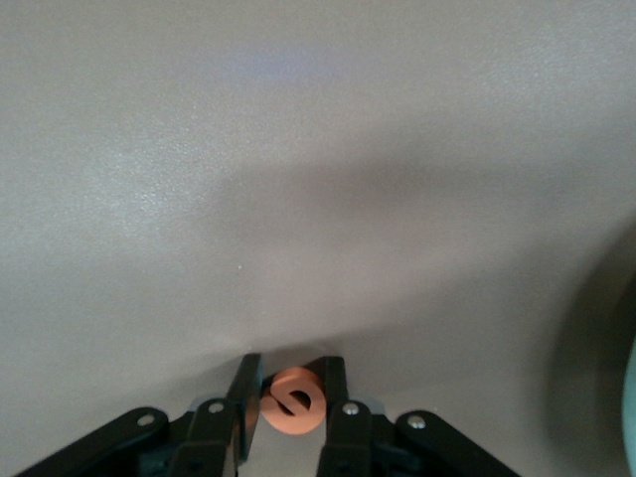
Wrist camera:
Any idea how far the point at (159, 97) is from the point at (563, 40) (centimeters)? 14.8 cm
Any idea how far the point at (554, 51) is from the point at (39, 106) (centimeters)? 19.0 cm
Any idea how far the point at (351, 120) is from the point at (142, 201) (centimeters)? 8.5 cm
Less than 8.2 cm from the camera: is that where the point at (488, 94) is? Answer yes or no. No
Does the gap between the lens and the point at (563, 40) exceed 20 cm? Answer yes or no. No
